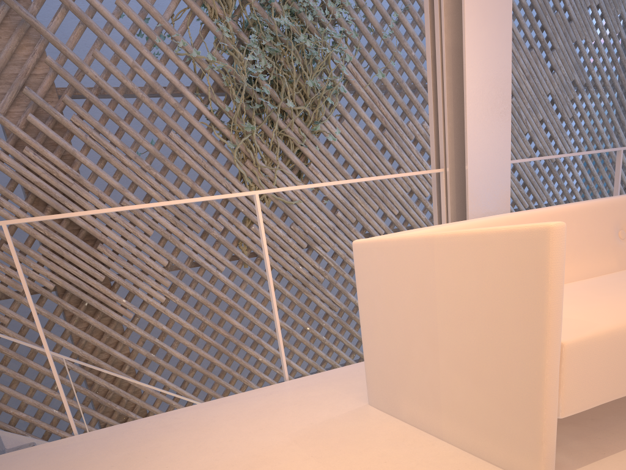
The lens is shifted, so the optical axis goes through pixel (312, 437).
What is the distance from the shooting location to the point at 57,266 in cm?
228

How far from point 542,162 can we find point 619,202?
4754 millimetres

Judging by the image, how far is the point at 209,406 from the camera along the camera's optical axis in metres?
1.29

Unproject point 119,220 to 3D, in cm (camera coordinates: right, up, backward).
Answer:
(-90, 101, -235)

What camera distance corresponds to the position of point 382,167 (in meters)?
2.97

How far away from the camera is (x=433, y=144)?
1.44 metres

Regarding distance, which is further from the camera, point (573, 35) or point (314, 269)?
point (573, 35)

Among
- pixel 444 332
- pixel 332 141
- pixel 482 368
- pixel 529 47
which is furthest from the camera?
pixel 529 47

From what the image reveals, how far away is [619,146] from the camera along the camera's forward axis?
13.0 feet

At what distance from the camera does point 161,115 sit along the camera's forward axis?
2325 mm

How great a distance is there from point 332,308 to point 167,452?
7.27ft

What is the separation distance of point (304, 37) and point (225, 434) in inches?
91.0

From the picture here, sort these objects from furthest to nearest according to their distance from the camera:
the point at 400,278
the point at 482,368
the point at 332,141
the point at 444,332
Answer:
1. the point at 332,141
2. the point at 400,278
3. the point at 444,332
4. the point at 482,368

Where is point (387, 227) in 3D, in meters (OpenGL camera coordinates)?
(0.46, 1.29, -3.09)

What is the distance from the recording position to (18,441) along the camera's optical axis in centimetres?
236

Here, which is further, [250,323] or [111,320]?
[250,323]

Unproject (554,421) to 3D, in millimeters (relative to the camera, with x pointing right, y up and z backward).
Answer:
(327, 21, -682)

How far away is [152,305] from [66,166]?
67cm

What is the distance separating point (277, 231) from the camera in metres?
2.75

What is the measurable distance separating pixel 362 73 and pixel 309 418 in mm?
2570

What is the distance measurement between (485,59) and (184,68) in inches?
64.8

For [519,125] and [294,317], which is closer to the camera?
[294,317]

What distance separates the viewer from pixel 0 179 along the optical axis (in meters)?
3.31
